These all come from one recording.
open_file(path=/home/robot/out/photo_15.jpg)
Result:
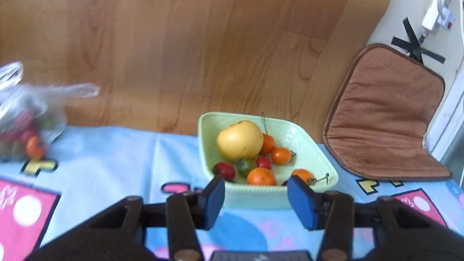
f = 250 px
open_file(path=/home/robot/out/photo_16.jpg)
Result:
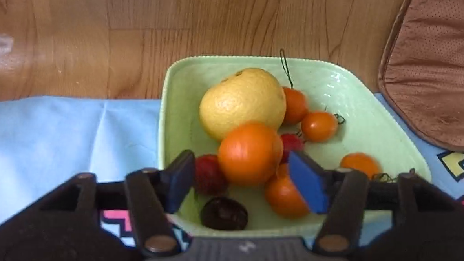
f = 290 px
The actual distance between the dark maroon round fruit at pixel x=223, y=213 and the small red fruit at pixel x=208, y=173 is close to 3 cm.
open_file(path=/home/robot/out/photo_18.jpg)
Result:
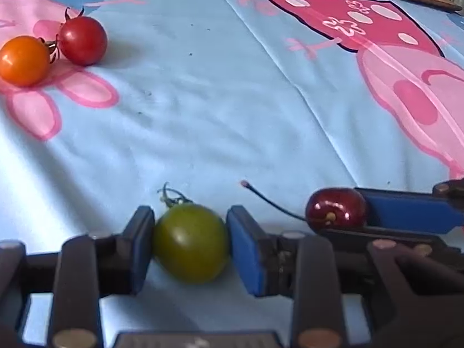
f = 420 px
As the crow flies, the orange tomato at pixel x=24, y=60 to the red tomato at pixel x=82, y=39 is 4 cm.
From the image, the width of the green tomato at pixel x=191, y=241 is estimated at 3 cm.
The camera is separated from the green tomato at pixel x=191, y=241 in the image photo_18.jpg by 13 cm.
